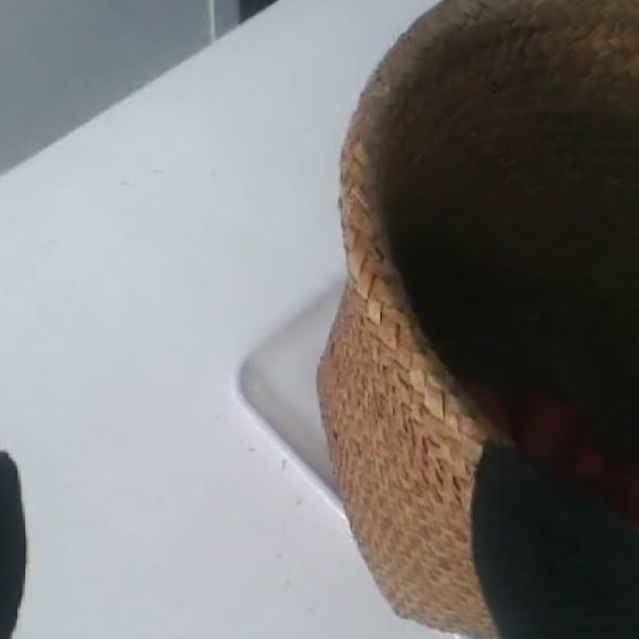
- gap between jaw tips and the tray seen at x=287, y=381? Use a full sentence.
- The distance separating the tray seen at x=287, y=381 from the fingertips is 38.4 cm.
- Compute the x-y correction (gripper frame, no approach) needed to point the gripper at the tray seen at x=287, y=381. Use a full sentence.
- The in-plane displacement from the gripper axis to the tray seen at x=287, y=381 amounts to 3.1 cm right and 15.6 cm down.
